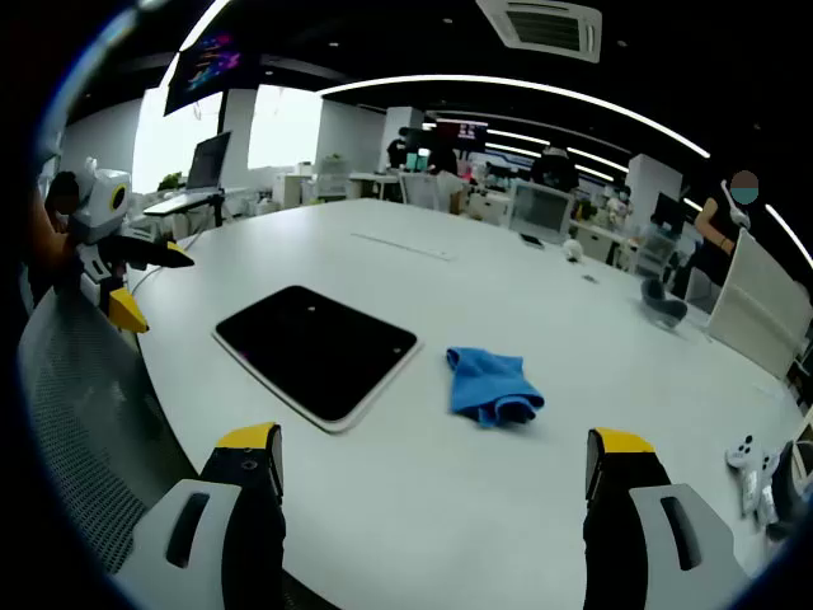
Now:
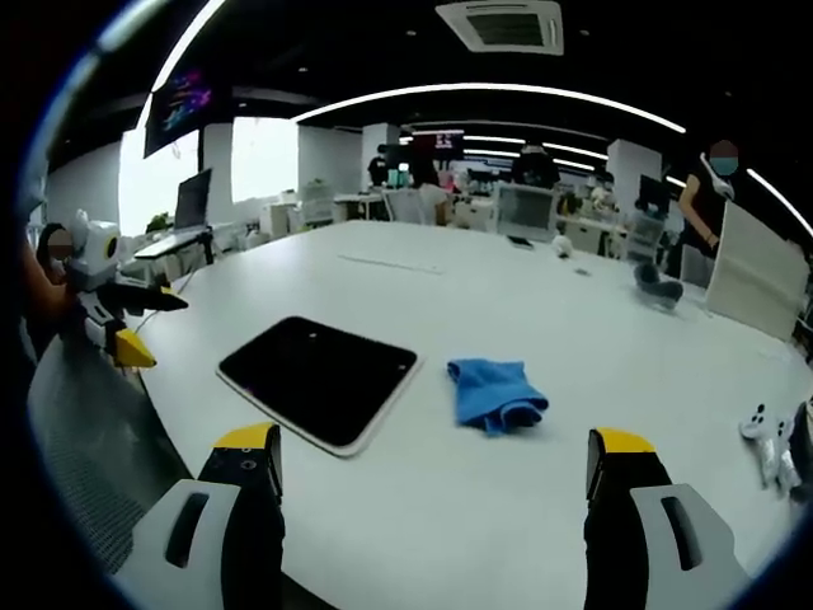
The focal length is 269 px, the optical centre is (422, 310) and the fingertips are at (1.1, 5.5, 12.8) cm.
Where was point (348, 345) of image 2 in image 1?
[347, 319]
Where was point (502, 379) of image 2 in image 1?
[499, 372]
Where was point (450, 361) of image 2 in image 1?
[449, 348]
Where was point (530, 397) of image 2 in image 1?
[526, 393]
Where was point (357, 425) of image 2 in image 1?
[349, 401]
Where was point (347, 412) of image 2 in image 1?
[340, 387]
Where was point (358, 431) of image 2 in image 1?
[350, 407]
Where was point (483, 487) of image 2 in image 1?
[471, 479]
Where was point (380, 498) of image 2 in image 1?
[365, 479]
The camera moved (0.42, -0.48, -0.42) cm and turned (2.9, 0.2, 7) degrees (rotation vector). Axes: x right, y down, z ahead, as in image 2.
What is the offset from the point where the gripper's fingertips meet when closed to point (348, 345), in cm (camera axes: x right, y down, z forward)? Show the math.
Match in image 1: (347, 319)
Lens distortion: small
With the camera's turn undone = (347, 319) rotated by (-2.9, -0.2, -7) degrees = (348, 342)
Disparity in y = 342 - 345 = -3 px, too small to triangulate
Depth ≈ 33.7 cm
Right of the camera ≈ -9.5 cm
Down from the camera ≈ 4.4 cm
Offset = (right, down, depth) - fingertips = (-9.5, 4.4, 33.7) - (1.1, 5.5, 12.8) = (-10.6, -1.1, 20.9) cm
Would closing now pinch that exact spot? no
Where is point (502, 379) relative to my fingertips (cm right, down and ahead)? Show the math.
Match in image 1: (499, 372)
Lens distortion: small
With the camera's turn undone = (499, 372) rotated by (-2.9, -0.2, -7) degrees = (507, 376)
Disparity in x = 507 - 502 = 5 px, too small to triangulate
Depth ≈ 26.2 cm
Right of the camera ≈ 8.2 cm
Down from the camera ≈ 7.1 cm
Offset = (right, down, depth) - fingertips = (8.2, 7.1, 26.2) - (1.1, 5.5, 12.8) = (7.1, 1.6, 13.4) cm
Would closing now pinch that exact spot? no
